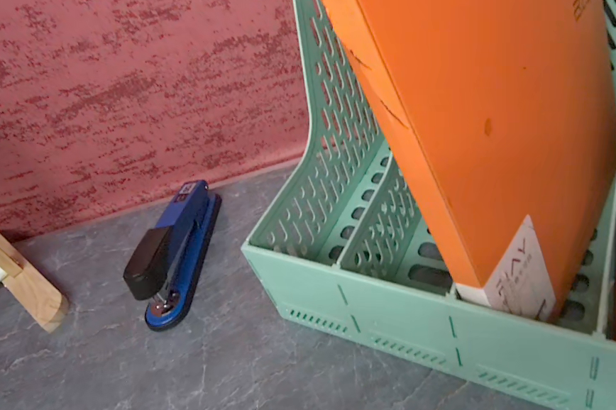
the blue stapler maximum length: 139mm
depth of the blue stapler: 426mm
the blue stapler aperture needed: 62mm
